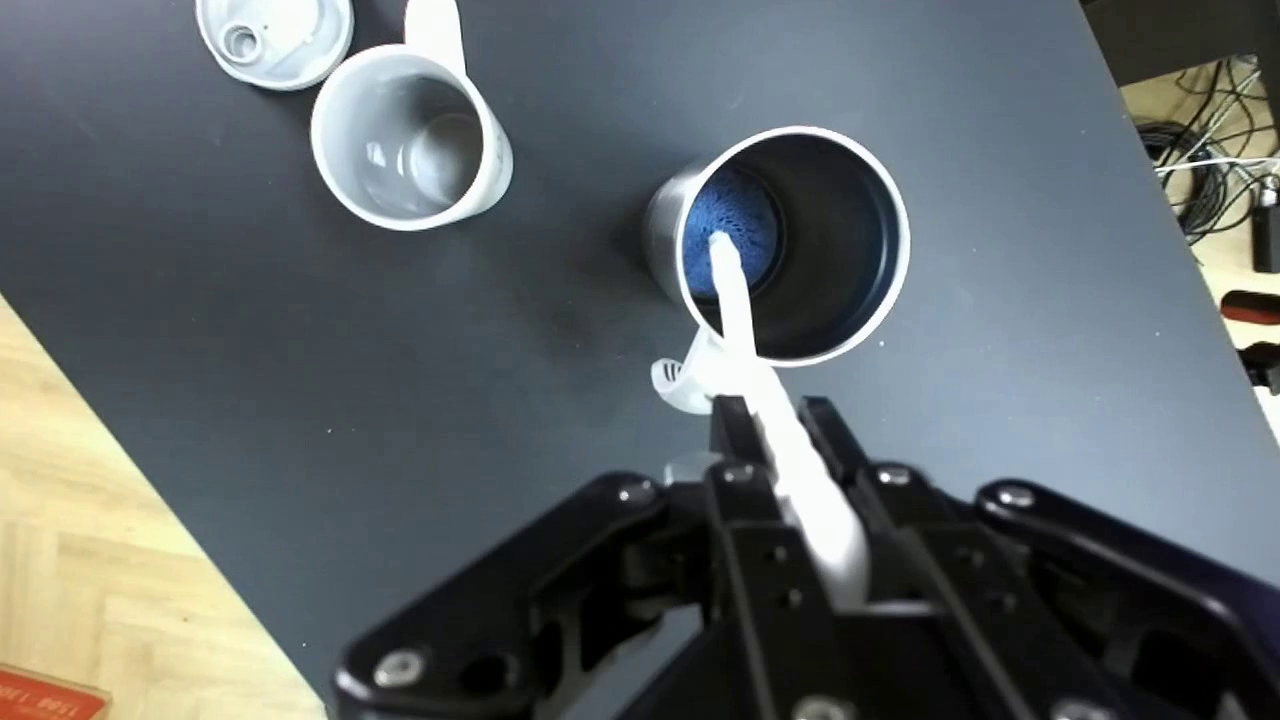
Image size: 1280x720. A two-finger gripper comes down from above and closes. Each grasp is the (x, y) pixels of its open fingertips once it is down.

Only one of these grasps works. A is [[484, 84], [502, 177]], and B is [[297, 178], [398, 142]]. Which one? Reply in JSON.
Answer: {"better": "B", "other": "too_narrow"}

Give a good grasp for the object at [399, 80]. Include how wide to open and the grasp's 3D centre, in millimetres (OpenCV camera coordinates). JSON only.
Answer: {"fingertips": [[337, 203], [510, 199]], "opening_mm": 90, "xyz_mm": [-114, -85, 383]}

